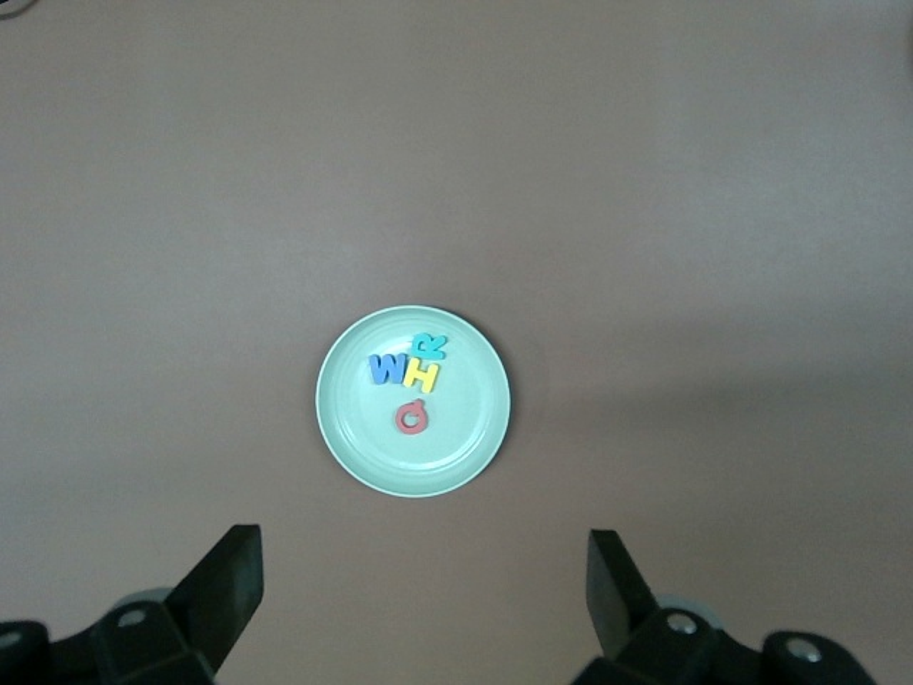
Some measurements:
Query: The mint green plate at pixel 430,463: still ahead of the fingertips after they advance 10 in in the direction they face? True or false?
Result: true
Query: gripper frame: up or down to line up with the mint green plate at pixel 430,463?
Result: down
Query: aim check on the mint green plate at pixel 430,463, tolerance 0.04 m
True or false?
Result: false
